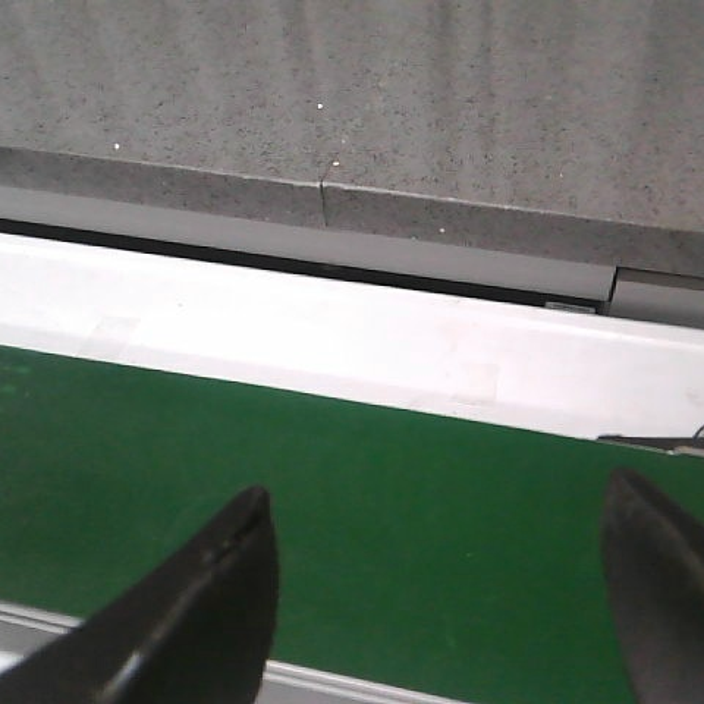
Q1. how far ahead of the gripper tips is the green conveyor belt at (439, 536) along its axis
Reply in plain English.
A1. Along the gripper's pointing direction, the green conveyor belt at (439, 536) lies ahead of the fingertips by 19.8 cm.

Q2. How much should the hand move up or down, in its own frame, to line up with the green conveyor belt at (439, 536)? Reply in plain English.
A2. In the gripper's frame, the vertical correction needed to align with the green conveyor belt at (439, 536) is 14.5 cm down.

